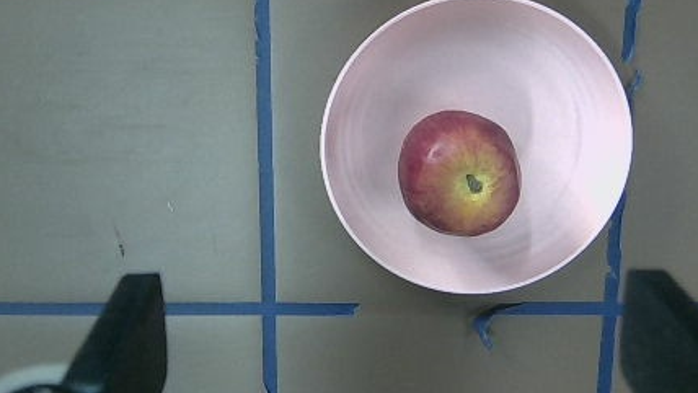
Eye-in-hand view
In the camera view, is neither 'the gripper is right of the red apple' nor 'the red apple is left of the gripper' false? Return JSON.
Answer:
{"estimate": "no"}
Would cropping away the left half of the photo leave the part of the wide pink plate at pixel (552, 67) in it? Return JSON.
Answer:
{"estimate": "yes"}
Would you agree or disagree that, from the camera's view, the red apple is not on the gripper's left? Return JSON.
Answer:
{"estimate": "agree"}
